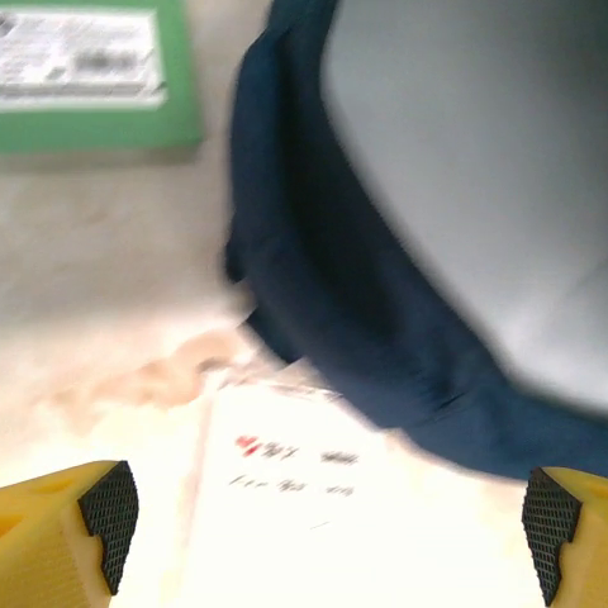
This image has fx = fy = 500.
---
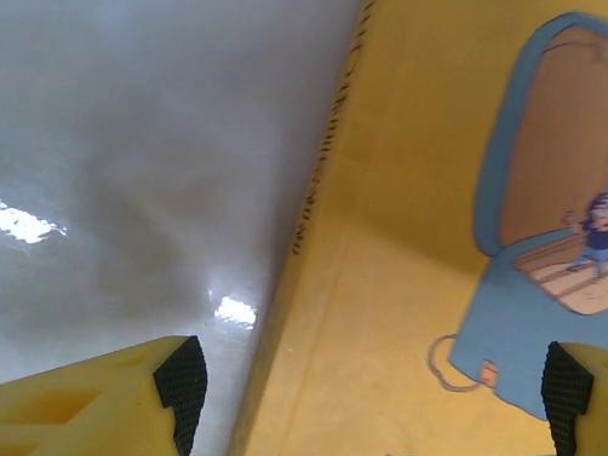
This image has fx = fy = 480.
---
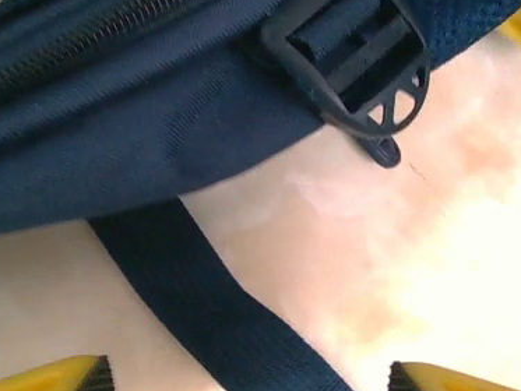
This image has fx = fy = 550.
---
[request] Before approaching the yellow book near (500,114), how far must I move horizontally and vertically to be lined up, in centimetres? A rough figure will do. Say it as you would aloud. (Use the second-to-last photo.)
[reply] Right by three centimetres, then up by four centimetres
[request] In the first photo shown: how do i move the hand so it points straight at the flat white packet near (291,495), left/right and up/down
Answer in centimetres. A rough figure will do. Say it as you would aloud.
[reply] Left by two centimetres, then down by ten centimetres
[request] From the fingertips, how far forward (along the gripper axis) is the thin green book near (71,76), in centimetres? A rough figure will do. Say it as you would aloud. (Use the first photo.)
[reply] Fifteen centimetres
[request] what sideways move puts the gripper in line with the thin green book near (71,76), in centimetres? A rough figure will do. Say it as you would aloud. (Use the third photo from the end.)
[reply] Left by eleven centimetres
